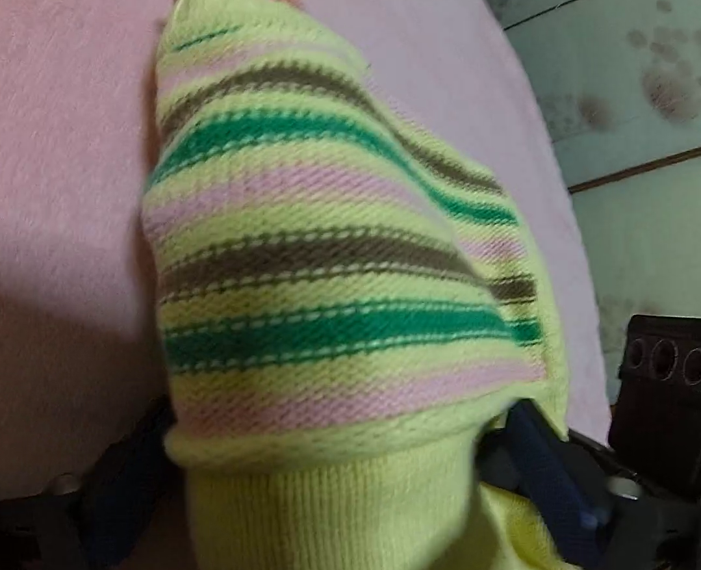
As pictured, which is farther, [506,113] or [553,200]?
[553,200]

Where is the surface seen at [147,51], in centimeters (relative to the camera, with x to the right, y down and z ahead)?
(-6.4, -7.5, 9.9)

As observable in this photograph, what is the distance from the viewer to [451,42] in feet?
1.092

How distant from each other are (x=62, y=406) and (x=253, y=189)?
63mm

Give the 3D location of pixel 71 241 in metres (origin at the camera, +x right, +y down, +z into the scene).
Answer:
(-0.063, -0.010, 0.074)

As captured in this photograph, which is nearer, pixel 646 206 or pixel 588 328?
pixel 588 328

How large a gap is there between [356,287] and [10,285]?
0.074 meters

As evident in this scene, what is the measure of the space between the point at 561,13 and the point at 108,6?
1636 mm

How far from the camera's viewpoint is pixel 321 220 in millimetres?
75

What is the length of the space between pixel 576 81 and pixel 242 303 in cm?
148.9

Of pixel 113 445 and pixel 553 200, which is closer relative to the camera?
pixel 113 445

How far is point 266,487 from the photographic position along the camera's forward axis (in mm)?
65

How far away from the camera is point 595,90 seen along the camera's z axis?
1.057m

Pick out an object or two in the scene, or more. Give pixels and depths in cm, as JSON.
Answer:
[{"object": "folded sweater", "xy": [332, 273], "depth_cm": 7.3}]

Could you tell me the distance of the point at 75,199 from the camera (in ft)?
0.250

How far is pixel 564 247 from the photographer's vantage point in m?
0.446

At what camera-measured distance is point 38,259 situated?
0.068 metres

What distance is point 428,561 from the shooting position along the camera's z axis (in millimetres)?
74
